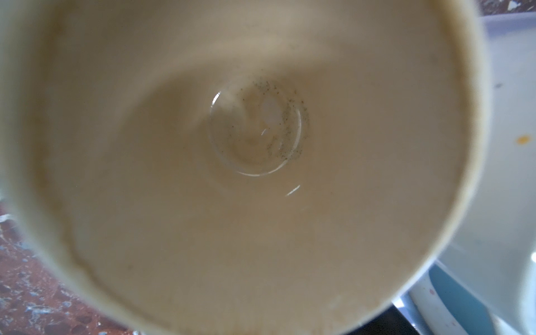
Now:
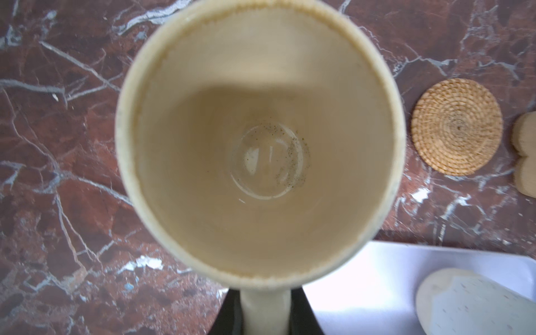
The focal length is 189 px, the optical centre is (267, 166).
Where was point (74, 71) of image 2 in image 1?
out of view
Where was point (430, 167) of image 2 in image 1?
out of view
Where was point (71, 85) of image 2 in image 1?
out of view
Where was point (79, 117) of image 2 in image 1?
out of view
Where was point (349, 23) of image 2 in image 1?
moved
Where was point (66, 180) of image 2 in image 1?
out of view
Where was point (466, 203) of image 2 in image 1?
out of view
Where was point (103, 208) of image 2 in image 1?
out of view
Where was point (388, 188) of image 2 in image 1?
moved
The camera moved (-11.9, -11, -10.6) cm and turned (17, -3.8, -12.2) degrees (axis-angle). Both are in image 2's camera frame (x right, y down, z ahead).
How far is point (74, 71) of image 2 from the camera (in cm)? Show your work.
Match in image 1: out of view, so can't triangulate
Depth ≈ 22.5 cm
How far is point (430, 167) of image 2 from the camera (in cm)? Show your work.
Match in image 1: out of view, so can't triangulate
Depth ≈ 22.8 cm
